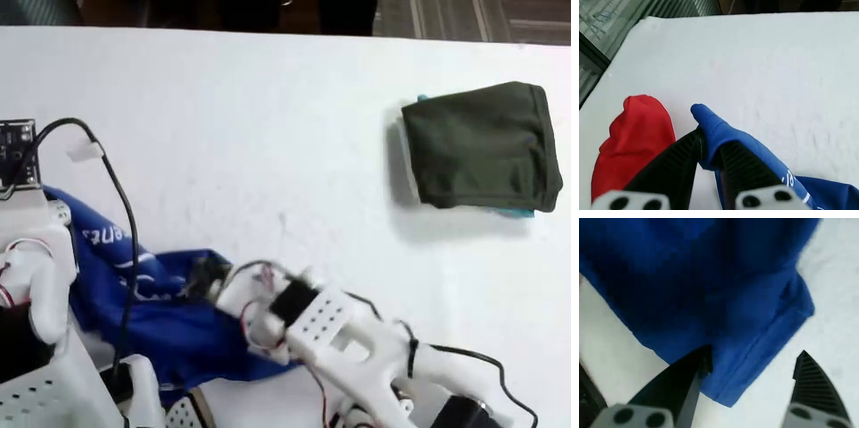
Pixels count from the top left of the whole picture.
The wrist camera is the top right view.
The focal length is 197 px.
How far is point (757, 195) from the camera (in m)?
0.076
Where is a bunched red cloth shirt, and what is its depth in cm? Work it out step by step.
Location: (632, 140)
Edges: (593, 171), (664, 107)
Apparent span = sqrt((664 - 593)**2 + (171 - 107)**2) = 96 px
True span ~ 16.9 cm
Distance = focal length * true span / apparent span = 197 * 16.9 / 96 = 34.7 cm
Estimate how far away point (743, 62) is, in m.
0.434
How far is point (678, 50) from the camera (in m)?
0.510
